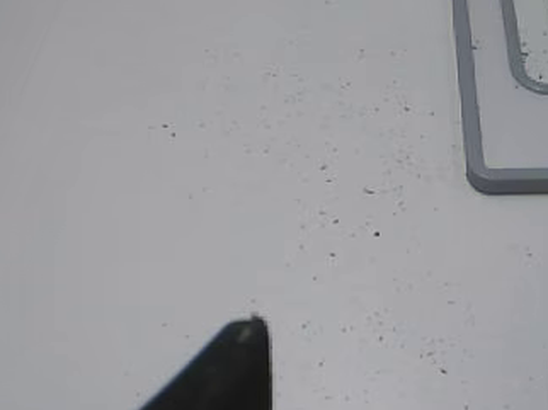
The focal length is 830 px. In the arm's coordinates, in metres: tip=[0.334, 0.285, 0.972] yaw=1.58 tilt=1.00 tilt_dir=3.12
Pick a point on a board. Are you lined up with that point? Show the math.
Board: at (473, 51)
Spot straight below the gripper: below the picture
Error right in the picture ~ 0.049 m
Error up in the picture ~ 0.277 m
Picture right, in the arm's axes = (cos(yaw), sin(yaw)) = (cos(1.58), sin(1.58)) = (-0.009, 1.000)
Picture up, in the arm's axes = (-sin(yaw), cos(yaw)) = (-1.000, -0.009)
Move = error right * picture right + error up * picture up = 0.049 * (-0.009, 1.000) + 0.277 * (-1.000, -0.009) = (-0.277, 0.047) m
Target = tip + move = (0.334, 0.285) + (-0.277, 0.047) = (0.057, 0.332) m
Length of the move = sqrt((-0.277)**2 + 0.047**2) = 0.281 m
Lined up (within 0.02 m)? 0.281 >= 0.02, so no
